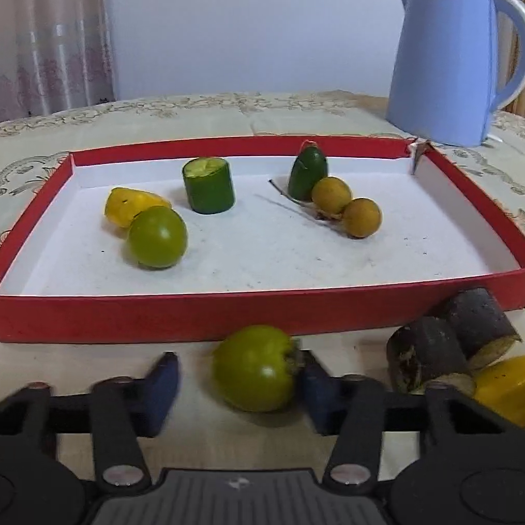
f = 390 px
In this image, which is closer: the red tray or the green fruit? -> the green fruit
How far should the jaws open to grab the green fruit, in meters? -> 0.030 m
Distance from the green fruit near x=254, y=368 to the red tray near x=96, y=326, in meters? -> 0.081 m
